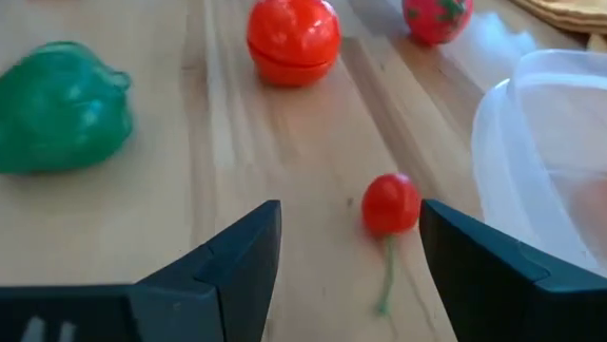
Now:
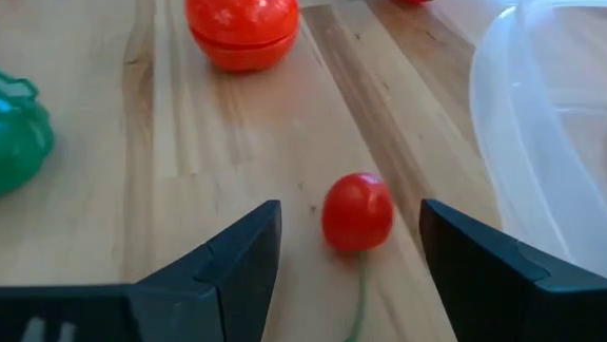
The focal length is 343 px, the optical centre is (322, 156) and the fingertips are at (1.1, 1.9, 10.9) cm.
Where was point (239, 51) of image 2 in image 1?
[288, 68]
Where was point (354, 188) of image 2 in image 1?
[390, 184]
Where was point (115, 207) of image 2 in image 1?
[183, 187]
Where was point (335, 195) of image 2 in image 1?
[374, 189]
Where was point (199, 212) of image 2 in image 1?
[255, 196]
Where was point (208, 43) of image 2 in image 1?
[264, 58]
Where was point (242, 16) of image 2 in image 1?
[294, 40]
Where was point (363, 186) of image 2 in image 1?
[397, 183]
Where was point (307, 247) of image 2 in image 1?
[343, 231]
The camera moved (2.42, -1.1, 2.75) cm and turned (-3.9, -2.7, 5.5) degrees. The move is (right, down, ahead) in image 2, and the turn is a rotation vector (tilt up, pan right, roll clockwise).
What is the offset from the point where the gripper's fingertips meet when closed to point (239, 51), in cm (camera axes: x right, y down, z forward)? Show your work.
In image 1: (288, 68)
Lens distortion: small
With the camera's turn undone = (288, 68) rotated by (3.9, 2.7, -5.5) degrees = (294, 46)
Shift in x = 294 - 239 = 55 px
Pixels from centre = 294 - 322 = -28 px
Depth = (focal length · move right - pixels from centre · move ahead) / shift = (343 · 2.42 - (-28) · 2.75) / 55 = (830.06 - (-77)) / 55 = 907.06 / 55 = 16.5 cm
Right of the camera = (x - centre x) · depth / focal length = (239 - 322) · 16.5 / 343 = -4.0 cm
Down from the camera = (y - centre y) · depth / focal length = (51 - 156) · 16.5 / 343 = -5.1 cm
From the fingertips = (right, down, depth) - fingertips = (-4.0, -5.1, 16.5) - (1.1, 1.9, 10.9) = (-5.1, -7.0, 5.6) cm
If I closed now, would that point be between the fingertips? no
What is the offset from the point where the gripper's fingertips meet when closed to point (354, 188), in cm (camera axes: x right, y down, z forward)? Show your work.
In image 1: (390, 184)
Lens distortion: small
With the camera's turn undone = (390, 184) rotated by (3.9, 2.7, -5.5) degrees = (408, 153)
Shift in x = 408 - 354 = 54 px
Pixels from centre = 408 - 322 = 86 px
Depth = (focal length · move right - pixels from centre · move ahead) / shift = (343 · 2.42 - 86 · 2.75) / 54 = (830.06 - 236.5) / 54 = 593.56 / 54 = 11.0 cm
Right of the camera = (x - centre x) · depth / focal length = (354 - 322) · 11.0 / 343 = 1.0 cm
Down from the camera = (y - centre y) · depth / focal length = (188 - 156) · 11.0 / 343 = 1.0 cm
From the fingertips = (right, down, depth) - fingertips = (1.0, 1.0, 11.0) - (1.1, 1.9, 10.9) = (-0.1, -0.9, 0.1) cm
If I closed now, would that point be between the fingertips? yes
